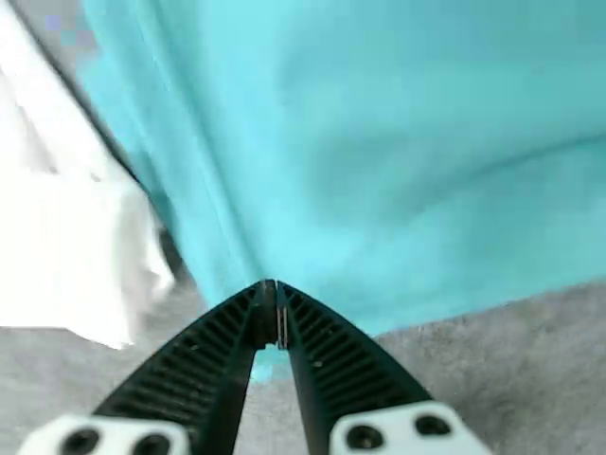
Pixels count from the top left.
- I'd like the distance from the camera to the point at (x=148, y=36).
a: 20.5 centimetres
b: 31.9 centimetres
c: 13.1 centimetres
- c: 13.1 centimetres
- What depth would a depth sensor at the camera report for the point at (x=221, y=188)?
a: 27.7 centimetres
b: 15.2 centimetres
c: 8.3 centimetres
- b: 15.2 centimetres
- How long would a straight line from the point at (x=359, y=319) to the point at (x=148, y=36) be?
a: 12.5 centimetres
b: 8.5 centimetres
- a: 12.5 centimetres
